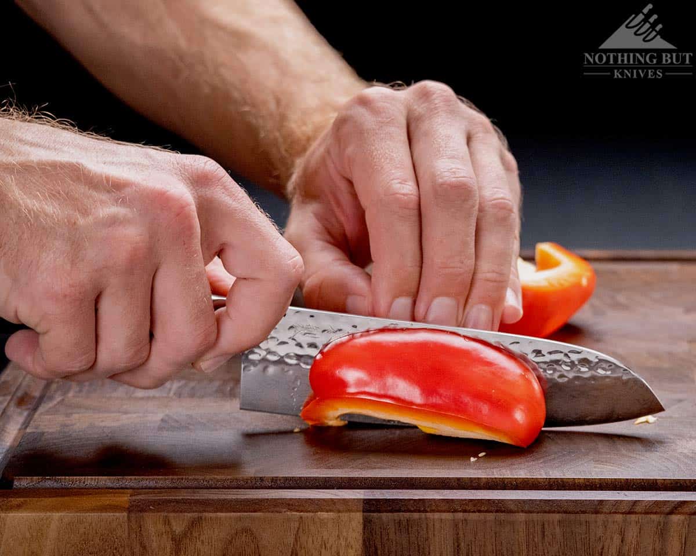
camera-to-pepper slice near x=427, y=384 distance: 0.518m
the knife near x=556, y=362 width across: 0.045m
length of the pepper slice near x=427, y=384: 0.094m
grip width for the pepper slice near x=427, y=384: 0.040m
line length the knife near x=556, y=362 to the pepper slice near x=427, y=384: 0.057m
